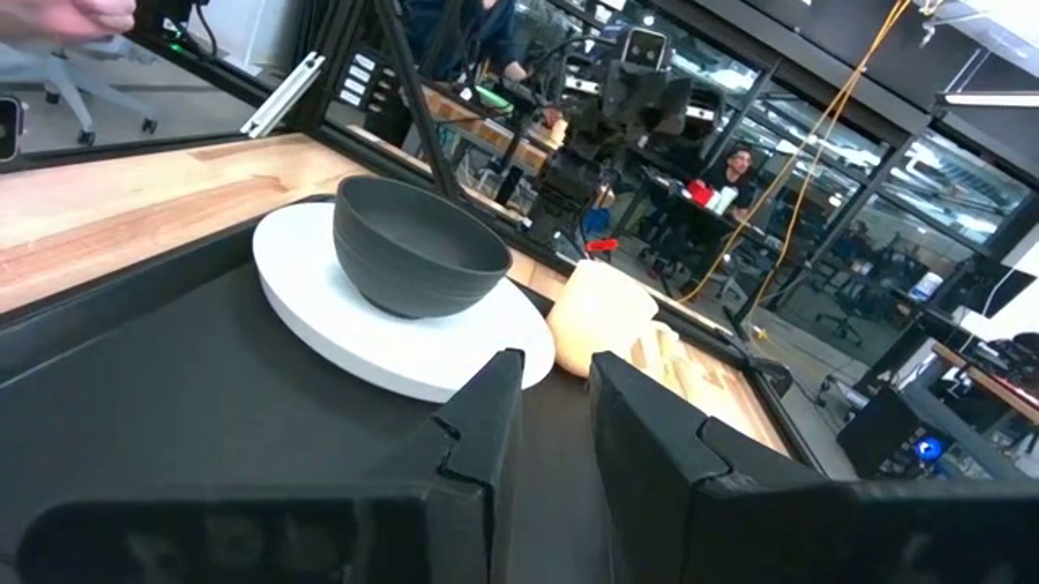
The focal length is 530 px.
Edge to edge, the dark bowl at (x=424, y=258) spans 128 millimetres.
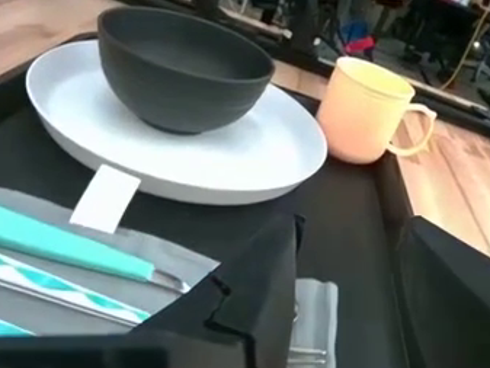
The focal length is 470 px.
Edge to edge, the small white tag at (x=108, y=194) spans 26 millimetres.
